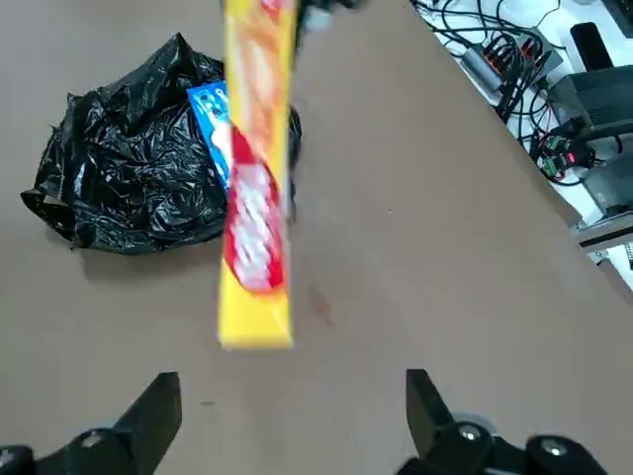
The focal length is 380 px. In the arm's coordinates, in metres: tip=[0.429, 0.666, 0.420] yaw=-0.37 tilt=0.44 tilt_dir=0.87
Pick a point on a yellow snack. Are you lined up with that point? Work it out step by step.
Yellow snack: at (253, 321)
Where the gripper would land: (271, 361)
Gap right in the picture ~ -0.019 m
Gap up in the picture ~ 0.025 m
Picture right, in the arm's axes = (cos(yaw), sin(yaw)) = (cos(-0.37), sin(-0.37)) = (0.932, -0.362)
Picture up, in the arm's axes = (-sin(yaw), cos(yaw)) = (0.362, 0.932)
Move = gap right * picture right + gap up * picture up = -0.019 * (0.932, -0.362) + 0.025 * (0.362, 0.932) = (-0.009, 0.030) m
Goal = tip + move = (0.429, 0.666) + (-0.009, 0.030) = (0.420, 0.696) m
Length of the move = sqrt((-0.009)**2 + 0.030**2) = 0.031 m
Lined up (within 0.02 m)? 0.031 >= 0.02, so no
